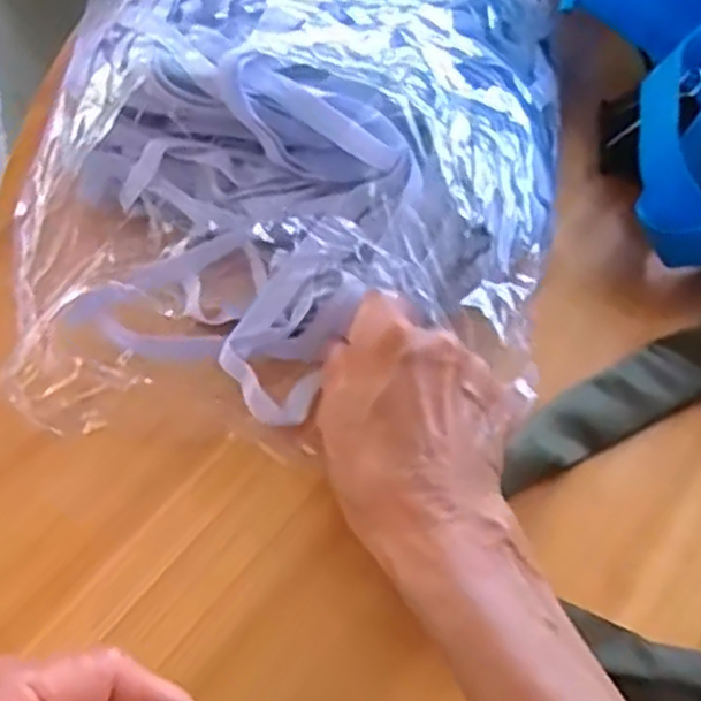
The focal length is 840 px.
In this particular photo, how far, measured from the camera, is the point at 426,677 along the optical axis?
0.33m

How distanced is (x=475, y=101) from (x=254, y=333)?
146 millimetres

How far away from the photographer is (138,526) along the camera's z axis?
1.139 ft

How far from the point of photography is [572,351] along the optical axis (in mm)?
411

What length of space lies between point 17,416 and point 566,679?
0.24m

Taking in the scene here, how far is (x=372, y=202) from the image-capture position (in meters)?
0.38

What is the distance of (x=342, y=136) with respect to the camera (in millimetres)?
370

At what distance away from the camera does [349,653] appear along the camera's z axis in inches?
12.93

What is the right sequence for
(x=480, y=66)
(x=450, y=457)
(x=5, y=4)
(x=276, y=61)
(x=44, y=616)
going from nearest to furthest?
(x=450, y=457) → (x=44, y=616) → (x=276, y=61) → (x=480, y=66) → (x=5, y=4)

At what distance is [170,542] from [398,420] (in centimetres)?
11.7

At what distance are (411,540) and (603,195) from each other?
0.859 ft

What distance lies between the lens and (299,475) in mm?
364

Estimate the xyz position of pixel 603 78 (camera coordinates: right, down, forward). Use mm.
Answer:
(151, -163, 506)

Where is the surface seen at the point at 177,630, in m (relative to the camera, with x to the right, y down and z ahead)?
(-0.068, 0.109, 0.327)

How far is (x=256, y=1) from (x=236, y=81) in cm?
6.6

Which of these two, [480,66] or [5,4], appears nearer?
[480,66]

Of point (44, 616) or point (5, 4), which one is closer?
point (44, 616)

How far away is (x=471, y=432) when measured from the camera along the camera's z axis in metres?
0.31

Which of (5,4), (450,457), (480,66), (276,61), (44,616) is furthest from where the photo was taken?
(5,4)

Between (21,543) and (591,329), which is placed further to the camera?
(591,329)

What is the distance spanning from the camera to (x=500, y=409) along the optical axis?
0.32 meters

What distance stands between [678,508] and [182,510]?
214mm

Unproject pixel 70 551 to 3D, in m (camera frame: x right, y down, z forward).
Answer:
(-0.115, 0.082, 0.339)
